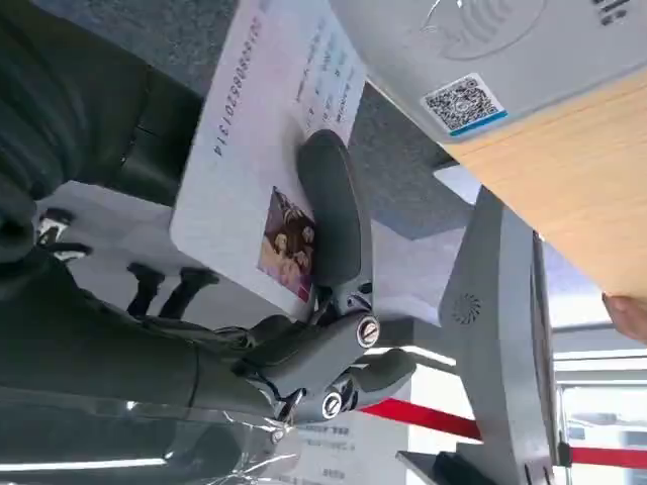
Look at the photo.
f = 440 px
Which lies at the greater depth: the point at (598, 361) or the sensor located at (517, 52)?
The point at (598, 361) is deeper.
